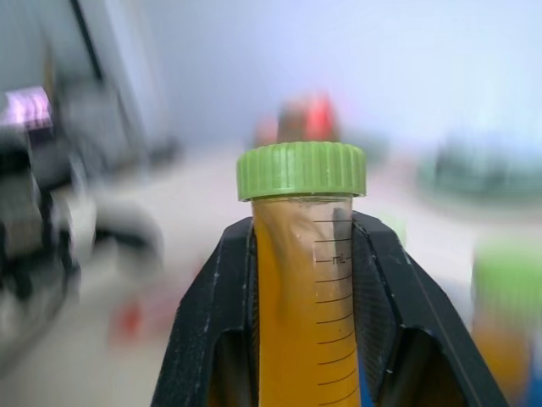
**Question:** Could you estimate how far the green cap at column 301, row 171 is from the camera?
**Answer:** approximately 7.8cm

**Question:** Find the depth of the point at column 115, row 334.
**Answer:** approximately 31.5cm

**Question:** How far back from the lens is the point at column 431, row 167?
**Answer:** approximately 52.8cm

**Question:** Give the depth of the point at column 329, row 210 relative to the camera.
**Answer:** approximately 8.2cm

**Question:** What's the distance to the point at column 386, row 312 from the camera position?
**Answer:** approximately 6.2cm

